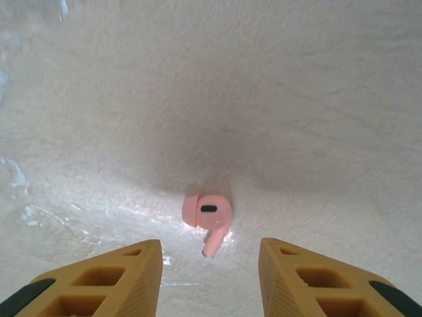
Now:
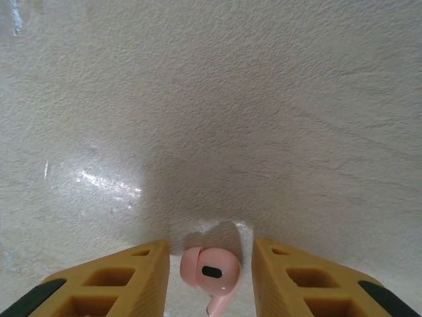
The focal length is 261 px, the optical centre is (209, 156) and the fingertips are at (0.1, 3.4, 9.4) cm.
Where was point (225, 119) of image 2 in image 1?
[220, 88]
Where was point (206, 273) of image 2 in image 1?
[204, 210]
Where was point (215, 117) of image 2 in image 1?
[213, 86]
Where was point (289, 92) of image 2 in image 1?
[267, 67]
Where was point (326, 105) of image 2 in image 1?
[294, 77]
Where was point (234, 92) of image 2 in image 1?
[227, 67]
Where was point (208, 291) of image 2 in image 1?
[204, 228]
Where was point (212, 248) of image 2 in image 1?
[208, 195]
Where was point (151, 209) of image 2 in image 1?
[158, 163]
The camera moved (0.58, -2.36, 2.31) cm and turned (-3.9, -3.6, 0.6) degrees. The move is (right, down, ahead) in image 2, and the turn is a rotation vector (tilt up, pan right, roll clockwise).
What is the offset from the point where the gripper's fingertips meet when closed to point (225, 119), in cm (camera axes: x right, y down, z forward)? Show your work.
Match in image 1: (220, 88)
Lens distortion: small
With the camera's turn undone = (220, 88) rotated by (3.9, 3.6, -0.6) degrees = (236, 68)
Shift in y = 68 - 119 = -51 px
Pixels from centre = 68 - 156 = -88 px
Depth = (focal length * move down - pixels from centre * move ahead) / shift = (261 * (-2.36) - (-88) * 2.31) / (-51) = (-615.96 - (-203.28)) / (-51) = -412.68 / (-51) = 8.1 cm
Right of the camera = (x - centre x) * depth / focal length = (225 - 209) * 8.1 / 261 = 0.5 cm
Down from the camera = (y - centre y) * depth / focal length = (119 - 156) * 8.1 / 261 = -1.1 cm
From the fingertips = (right, down, depth) - fingertips = (0.5, -1.1, 8.1) - (0.1, 3.4, 9.4) = (0.4, -4.5, -1.3) cm
Would the fingertips close on that exact spot? no
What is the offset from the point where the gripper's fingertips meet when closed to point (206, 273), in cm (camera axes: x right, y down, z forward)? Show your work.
Match in image 1: (204, 210)
Lens distortion: small
With the camera's turn undone = (204, 210) rotated by (3.9, 3.6, -0.6) degrees = (221, 192)
Shift in y = 192 - 273 = -81 px
Pixels from centre = 192 - 156 = 36 px
Depth = (focal length * move down - pixels from centre * move ahead) / shift = (261 * (-2.36) - 36 * 2.31) / (-81) = (-615.96 - 83.16) / (-81) = -699.12 / (-81) = 8.6 cm
Right of the camera = (x - centre x) * depth / focal length = (206 - 209) * 8.6 / 261 = -0.1 cm
Down from the camera = (y - centre y) * depth / focal length = (273 - 156) * 8.6 / 261 = 3.9 cm
From the fingertips = (right, down, depth) - fingertips = (-0.1, 3.9, 8.6) - (0.1, 3.4, 9.4) = (-0.2, 0.5, -0.8) cm
Would the fingertips close on that exact spot? yes
